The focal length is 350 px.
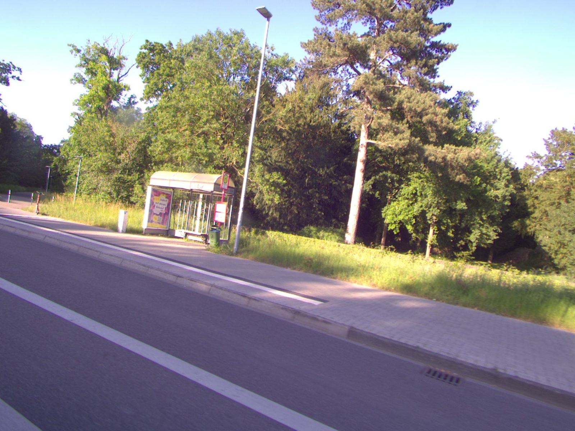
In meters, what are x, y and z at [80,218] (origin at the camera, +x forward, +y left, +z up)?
(18.55, 10.90, -0.15)

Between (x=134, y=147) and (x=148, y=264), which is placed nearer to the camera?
(x=148, y=264)

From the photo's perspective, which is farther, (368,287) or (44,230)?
(44,230)

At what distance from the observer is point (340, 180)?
41378 millimetres

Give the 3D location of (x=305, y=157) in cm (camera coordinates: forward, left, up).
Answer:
(4000, -198, 624)

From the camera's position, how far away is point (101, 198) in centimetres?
2974

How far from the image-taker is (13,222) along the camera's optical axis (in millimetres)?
14362

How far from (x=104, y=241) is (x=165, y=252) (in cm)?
240

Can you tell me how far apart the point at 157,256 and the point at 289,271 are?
3.93 m

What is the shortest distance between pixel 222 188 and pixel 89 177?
25.5 meters

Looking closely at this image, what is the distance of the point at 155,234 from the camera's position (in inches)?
655

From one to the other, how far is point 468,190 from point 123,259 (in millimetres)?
31305

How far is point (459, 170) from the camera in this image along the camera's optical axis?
1125 inches

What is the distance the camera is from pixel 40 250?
9.14m

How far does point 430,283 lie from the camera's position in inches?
386

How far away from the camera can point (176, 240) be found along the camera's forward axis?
55.3 feet

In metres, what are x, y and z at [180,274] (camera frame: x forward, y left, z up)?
(7.99, 2.43, -1.28)

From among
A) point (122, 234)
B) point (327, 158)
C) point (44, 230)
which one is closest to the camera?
point (44, 230)

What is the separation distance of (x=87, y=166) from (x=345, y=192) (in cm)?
2890

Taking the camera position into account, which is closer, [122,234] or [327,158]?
[122,234]

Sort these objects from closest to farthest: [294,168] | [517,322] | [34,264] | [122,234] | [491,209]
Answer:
[34,264] → [517,322] → [122,234] → [491,209] → [294,168]

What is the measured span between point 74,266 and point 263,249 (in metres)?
6.83

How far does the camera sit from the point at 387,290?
9.94m
